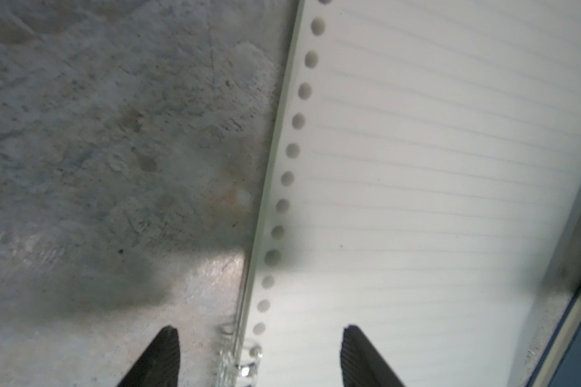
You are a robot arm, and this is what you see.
up/down move to align with the cream notebook @ x=472, y=13 (tool frame) = up by 8.6 cm
L/R of the cream notebook @ x=472, y=13 w.r.t. gripper = right
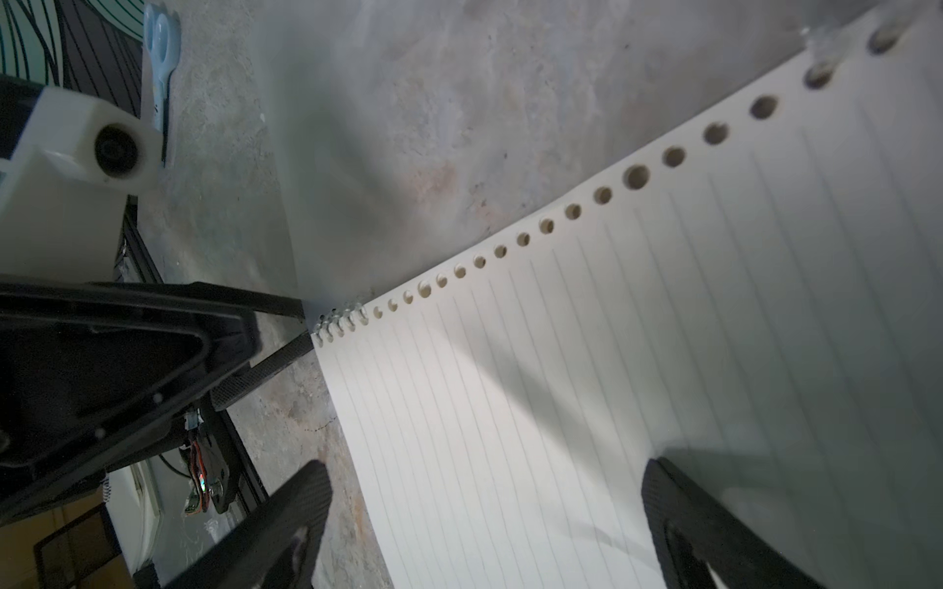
up/down move to align with the cream notebook @ x=702, y=315 (tool frame) = up by 4.2 cm
L/R of the cream notebook @ x=702, y=315 w.r.t. gripper = right
